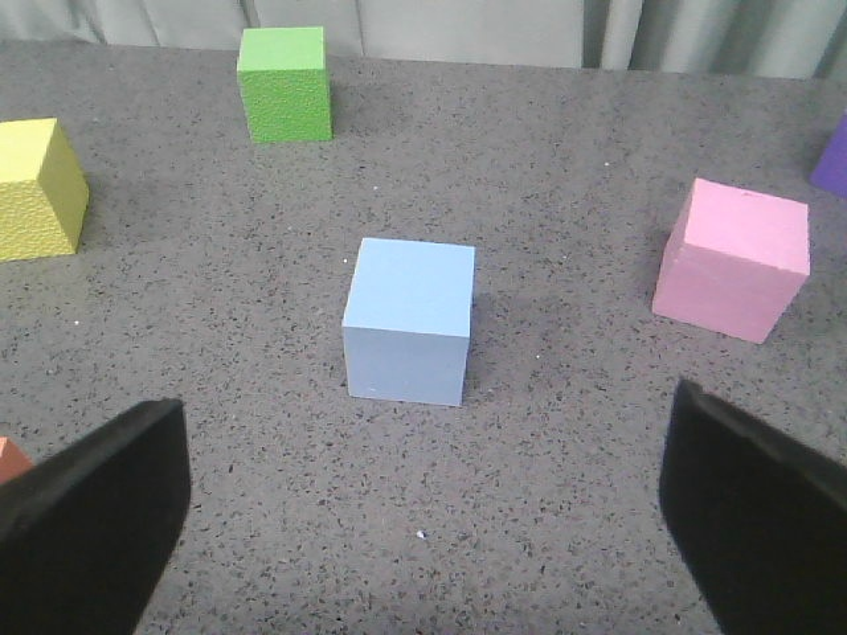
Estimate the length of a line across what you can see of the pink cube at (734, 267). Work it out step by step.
True span: about 8.2 cm
Edges: (719, 331), (754, 191)
Span in pixels = sqrt((754 - 719)^2 + (331 - 191)^2) = 144 px
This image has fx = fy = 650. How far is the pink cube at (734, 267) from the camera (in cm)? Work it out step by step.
Depth = focal length * true span / span in pixels = 650 * 8.2 / 144 = 37.0 cm
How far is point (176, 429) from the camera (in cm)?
9.1
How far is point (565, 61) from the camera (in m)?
0.586
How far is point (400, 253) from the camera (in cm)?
33.4
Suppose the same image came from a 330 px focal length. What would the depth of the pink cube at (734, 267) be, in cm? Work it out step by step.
Depth = focal length * true span / span in pixels = 330 * 8.2 / 144 = 18.8 cm
